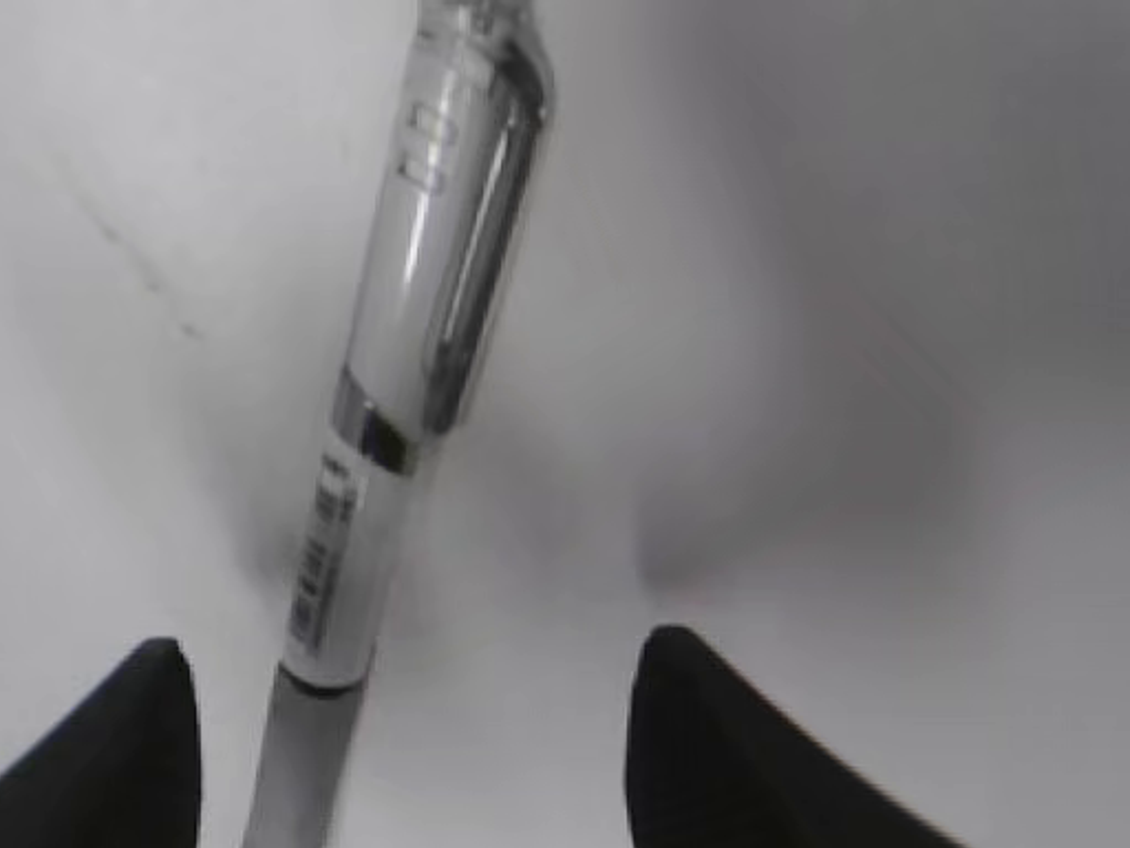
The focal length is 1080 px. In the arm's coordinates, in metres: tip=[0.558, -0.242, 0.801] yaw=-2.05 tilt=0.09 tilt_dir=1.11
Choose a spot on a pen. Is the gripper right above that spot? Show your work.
Pen: pixel (475, 111)
Spot straight below the gripper: (429, 607)
Offset right in the image ≈ 0.004 m
Offset up in the image ≈ 0.063 m
Image right, in the arm's axes = (cos(yaw), sin(yaw)) = (cos(-2.05), sin(-2.05)) = (-0.461, -0.887)
Image up, in the arm's axes = (-sin(yaw), cos(yaw)) = (0.887, -0.461)
Move = offset right × image right + offset up × image up = 0.004 × (-0.461, -0.887) + 0.063 × (0.887, -0.461) = (0.054, -0.033) m
Goal = tip + move = (0.558, -0.242) + (0.054, -0.033) = (0.612, -0.275) m
Length of the move = √(0.054² + (-0.033)²) = 0.063 m
Lined up (within 0.02 m)? 0.063 ≥ 0.02, so no
